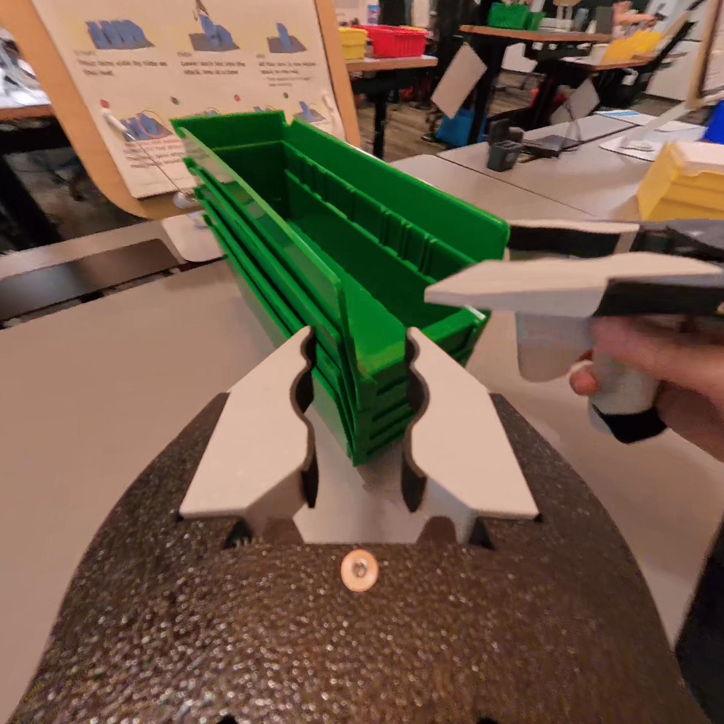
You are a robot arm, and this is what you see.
camera range to the grey table at (117, 372) (mm)	308
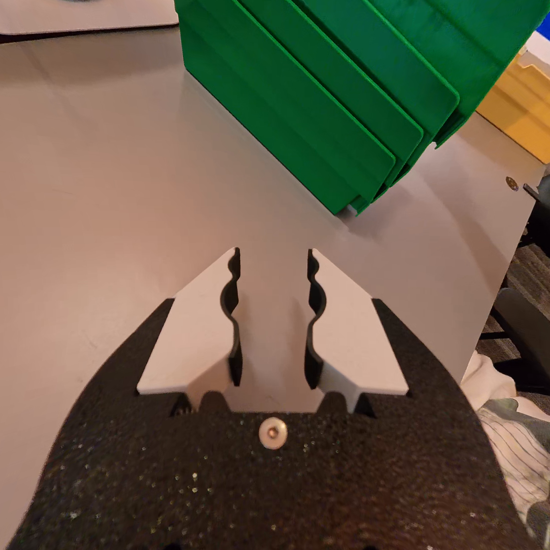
camera range to the grey table at (89, 193) (mm)	206
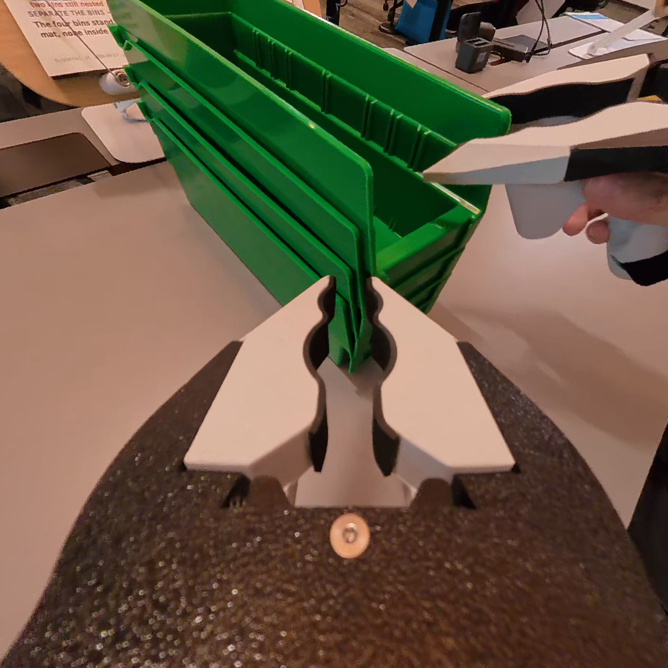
camera range to the table at (93, 304) (mm)	292
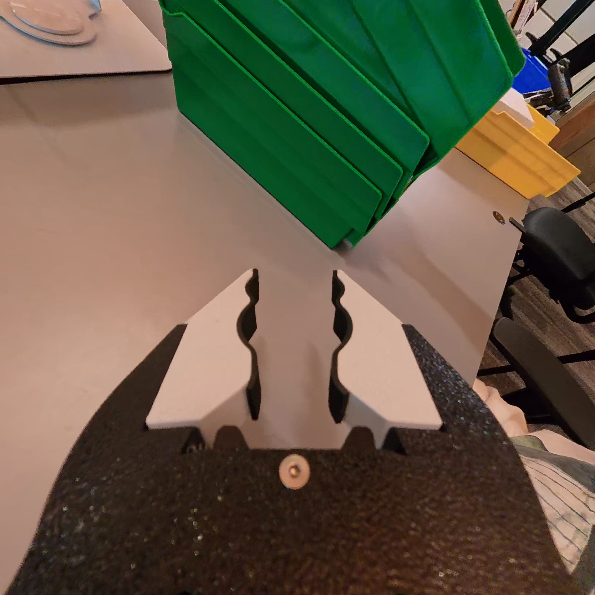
camera range to the grey table at (94, 226) (mm)	224
